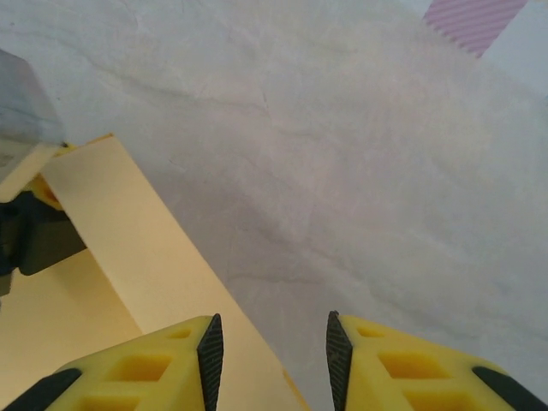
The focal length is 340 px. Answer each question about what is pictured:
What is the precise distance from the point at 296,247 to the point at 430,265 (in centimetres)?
11.6

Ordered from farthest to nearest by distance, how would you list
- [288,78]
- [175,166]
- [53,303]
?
[288,78], [175,166], [53,303]

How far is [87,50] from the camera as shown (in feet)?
1.099

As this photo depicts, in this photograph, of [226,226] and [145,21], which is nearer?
[226,226]

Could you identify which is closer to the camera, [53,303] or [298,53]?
[53,303]

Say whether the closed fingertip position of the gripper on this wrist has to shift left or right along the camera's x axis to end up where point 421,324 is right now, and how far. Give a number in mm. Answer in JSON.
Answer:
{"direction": "right", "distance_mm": 117}

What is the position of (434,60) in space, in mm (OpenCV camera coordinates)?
(197, -175, 398)

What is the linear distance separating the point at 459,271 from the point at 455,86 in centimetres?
22.3

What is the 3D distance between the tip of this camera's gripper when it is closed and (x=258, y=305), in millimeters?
164

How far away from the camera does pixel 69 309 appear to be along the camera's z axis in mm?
231

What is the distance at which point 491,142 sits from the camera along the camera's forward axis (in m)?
0.354

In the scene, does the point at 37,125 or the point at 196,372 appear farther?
the point at 37,125

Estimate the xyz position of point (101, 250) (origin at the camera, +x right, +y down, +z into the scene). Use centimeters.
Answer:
(-7.6, 2.0, 15.0)

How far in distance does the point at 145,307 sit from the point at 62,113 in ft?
0.790

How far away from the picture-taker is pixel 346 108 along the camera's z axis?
34.7cm

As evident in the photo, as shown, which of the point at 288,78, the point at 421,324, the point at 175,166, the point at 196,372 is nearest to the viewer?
the point at 196,372

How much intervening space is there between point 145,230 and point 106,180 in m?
0.033

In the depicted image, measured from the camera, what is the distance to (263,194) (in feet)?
0.957

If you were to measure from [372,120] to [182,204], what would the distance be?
20.8 centimetres

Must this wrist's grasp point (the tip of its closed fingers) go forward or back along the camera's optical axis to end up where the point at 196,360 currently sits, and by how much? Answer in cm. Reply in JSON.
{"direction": "back", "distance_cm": 2.7}

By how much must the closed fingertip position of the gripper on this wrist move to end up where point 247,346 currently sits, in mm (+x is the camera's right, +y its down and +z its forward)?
(-12, 27, 57)

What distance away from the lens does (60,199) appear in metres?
0.155

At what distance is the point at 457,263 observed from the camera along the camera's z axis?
0.289 m

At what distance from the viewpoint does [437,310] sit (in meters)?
0.268

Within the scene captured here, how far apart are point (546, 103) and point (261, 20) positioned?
1.141 ft

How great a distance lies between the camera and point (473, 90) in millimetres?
385

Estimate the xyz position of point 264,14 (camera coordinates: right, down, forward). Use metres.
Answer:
(-0.007, -0.227, 0.393)
